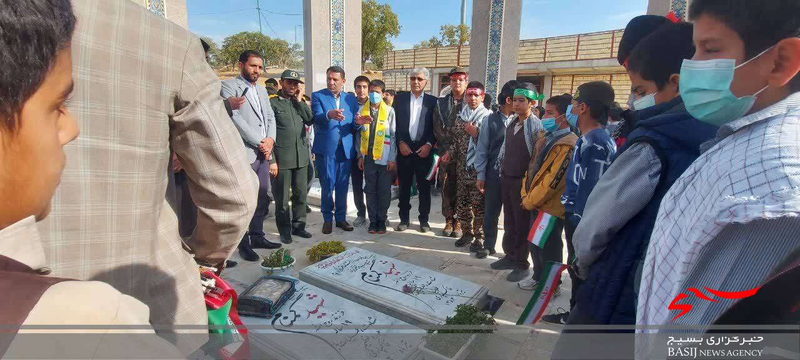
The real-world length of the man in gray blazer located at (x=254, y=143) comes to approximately 1.7 metres.
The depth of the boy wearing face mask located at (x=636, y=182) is 1.6 metres.
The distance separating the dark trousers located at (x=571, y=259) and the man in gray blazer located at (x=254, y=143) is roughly 2.5 metres.
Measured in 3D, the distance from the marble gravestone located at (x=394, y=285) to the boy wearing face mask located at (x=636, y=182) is 1.9 metres.
